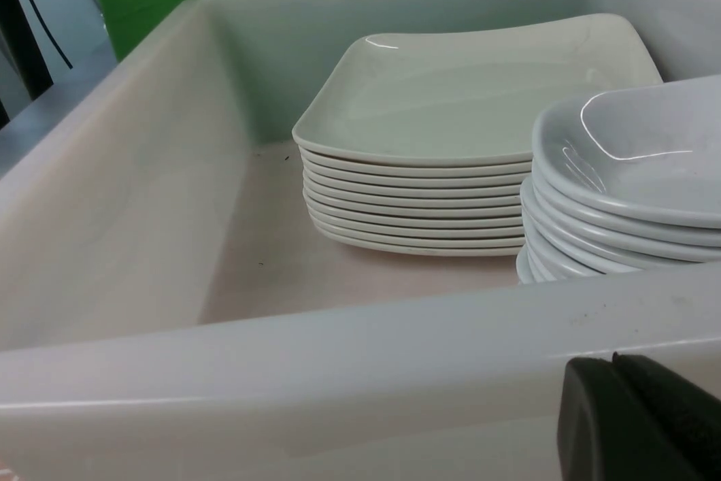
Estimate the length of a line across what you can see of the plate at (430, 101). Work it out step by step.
True size ≈ 23.5 cm
Opposite edges: (305, 111), (660, 79)
Size in the image = sqrt((660 - 305)^2 + (111 - 79)^2) = 356 px
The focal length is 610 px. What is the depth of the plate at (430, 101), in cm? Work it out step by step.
Depth = focal length * true size / size in the image = 610 * 23.5 / 356 = 40.3 cm
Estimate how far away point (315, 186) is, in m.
0.392
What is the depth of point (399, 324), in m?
0.152
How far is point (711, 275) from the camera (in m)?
0.150
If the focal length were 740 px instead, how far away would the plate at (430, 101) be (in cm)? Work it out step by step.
Depth = focal length * true size / size in the image = 740 * 23.5 / 356 = 48.8 cm
